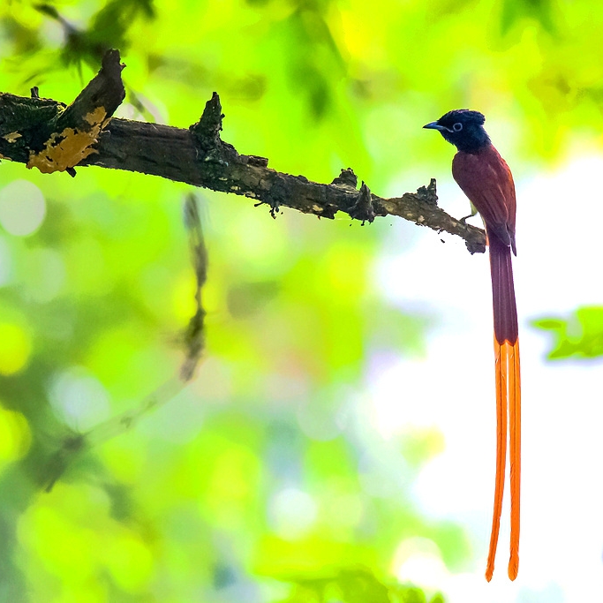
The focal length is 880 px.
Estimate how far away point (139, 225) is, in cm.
110.4
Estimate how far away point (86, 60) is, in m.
0.83
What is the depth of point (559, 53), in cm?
94.5
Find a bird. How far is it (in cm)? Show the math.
Location: (499, 238)
Edge pixels: (478, 112), (517, 575)
Span in the image = sqrt((517 - 478)^2 + (575 - 112)^2) = 465 px
Real span: about 40.0 cm
Distance from the camera = focal length * real span / span in the image = 880 * 40.0 / 465 = 75.7 cm
